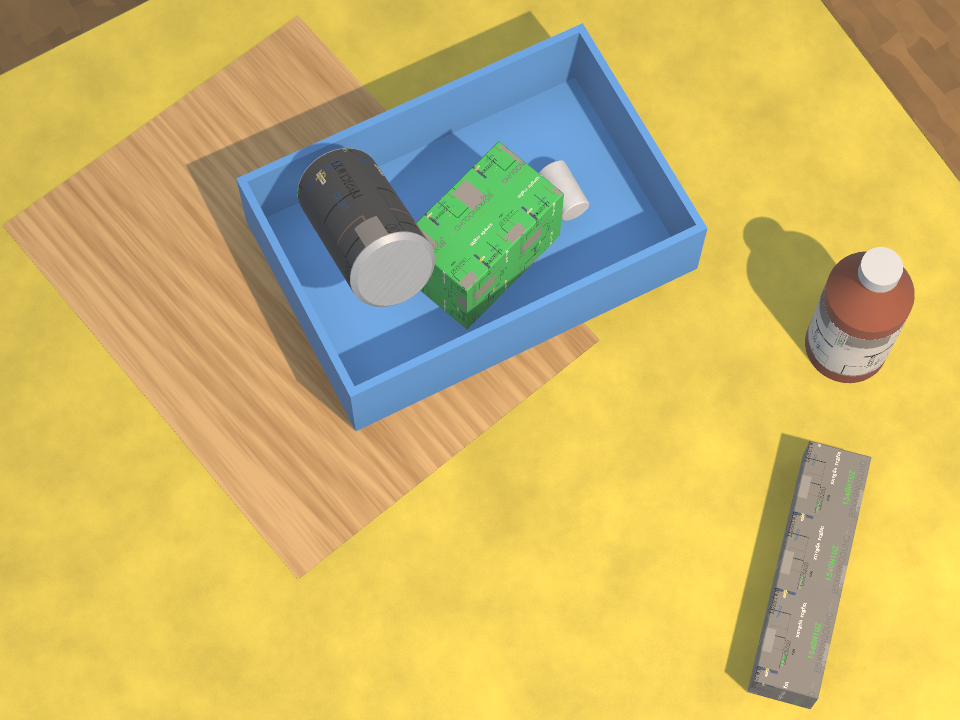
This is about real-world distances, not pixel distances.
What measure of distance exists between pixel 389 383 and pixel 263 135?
0.271 meters

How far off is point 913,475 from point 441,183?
0.436 meters

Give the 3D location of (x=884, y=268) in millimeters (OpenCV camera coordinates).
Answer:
(288, -65, 1470)

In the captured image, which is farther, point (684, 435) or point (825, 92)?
point (825, 92)

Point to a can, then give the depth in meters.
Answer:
(365, 227), 1.485 meters

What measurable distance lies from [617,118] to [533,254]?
128 millimetres

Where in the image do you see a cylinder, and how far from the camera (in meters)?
(568,187), 1.627 meters

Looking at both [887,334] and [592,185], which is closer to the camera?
[887,334]

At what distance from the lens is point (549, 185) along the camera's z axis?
5.150ft

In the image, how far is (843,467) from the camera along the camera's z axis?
1.533m

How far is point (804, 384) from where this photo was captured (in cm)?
159.8

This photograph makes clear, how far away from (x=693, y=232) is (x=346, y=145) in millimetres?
277

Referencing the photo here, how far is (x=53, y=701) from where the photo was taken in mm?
1504

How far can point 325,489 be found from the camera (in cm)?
156.4

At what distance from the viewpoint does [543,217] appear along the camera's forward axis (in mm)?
1567

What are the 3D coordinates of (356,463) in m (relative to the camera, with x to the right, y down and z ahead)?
(-0.094, 0.079, 1.571)

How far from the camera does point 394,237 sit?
58.07 inches

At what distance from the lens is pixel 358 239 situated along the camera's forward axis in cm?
148.2
